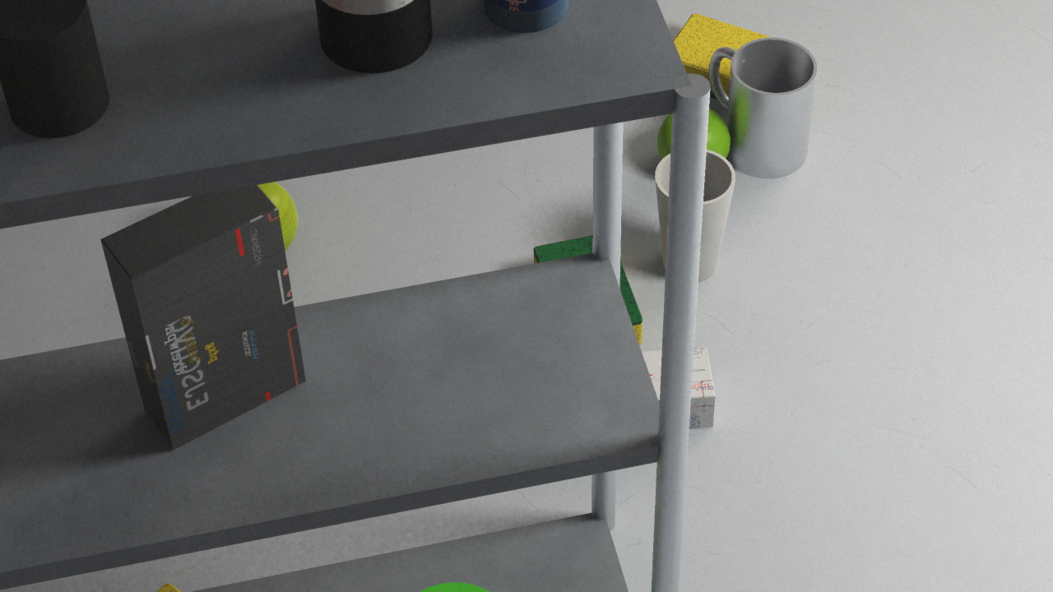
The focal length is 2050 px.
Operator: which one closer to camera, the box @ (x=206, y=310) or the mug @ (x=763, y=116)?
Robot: The box
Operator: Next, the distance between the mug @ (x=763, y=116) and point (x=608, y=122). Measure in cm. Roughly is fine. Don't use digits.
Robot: Seventy-nine centimetres
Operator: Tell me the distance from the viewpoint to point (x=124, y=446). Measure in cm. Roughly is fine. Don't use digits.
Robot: One hundred twenty-nine centimetres
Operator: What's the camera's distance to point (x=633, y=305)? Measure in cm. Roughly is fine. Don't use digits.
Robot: One hundred seventy-four centimetres
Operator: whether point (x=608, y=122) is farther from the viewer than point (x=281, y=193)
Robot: No
